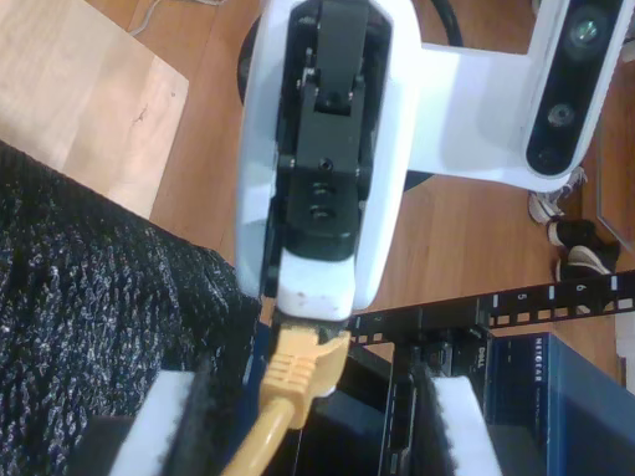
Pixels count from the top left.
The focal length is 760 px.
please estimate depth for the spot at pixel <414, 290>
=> Close to 228.2 cm.
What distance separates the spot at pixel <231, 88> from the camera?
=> I'd estimate 196.5 cm.
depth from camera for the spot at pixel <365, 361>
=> Its depth is about 73.7 cm.
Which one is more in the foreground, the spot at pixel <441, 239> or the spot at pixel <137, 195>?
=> The spot at pixel <137, 195> is closer.
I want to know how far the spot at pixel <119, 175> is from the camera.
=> About 66.1 cm.
